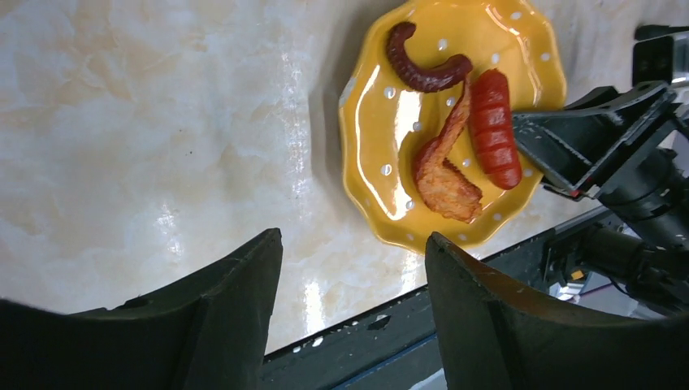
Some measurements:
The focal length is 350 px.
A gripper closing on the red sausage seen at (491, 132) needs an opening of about 3cm.
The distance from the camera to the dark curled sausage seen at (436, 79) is 23cm.
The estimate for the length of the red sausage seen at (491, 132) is 9cm.
